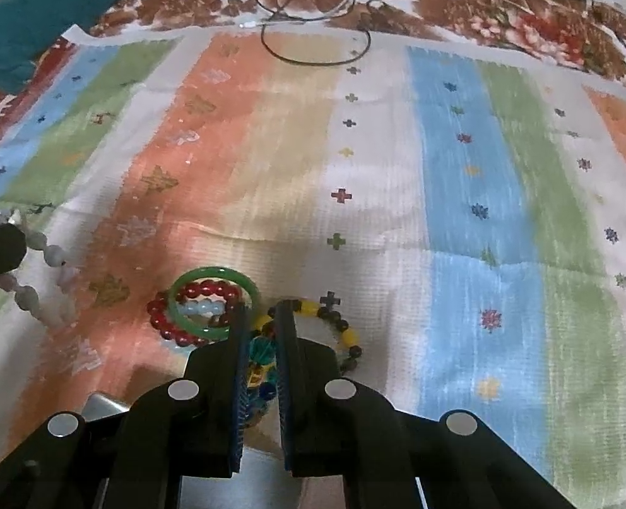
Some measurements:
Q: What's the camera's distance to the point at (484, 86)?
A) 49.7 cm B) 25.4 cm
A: A
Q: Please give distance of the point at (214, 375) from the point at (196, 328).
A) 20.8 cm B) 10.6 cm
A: A
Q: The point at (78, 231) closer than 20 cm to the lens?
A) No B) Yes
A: A
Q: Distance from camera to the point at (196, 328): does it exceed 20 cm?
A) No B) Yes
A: B
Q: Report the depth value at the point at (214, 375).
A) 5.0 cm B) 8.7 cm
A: B
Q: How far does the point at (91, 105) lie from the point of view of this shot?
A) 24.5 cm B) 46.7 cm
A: B
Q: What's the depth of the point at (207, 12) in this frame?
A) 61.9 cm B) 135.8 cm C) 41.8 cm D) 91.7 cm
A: A
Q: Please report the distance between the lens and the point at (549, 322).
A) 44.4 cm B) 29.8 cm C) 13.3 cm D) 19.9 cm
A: B
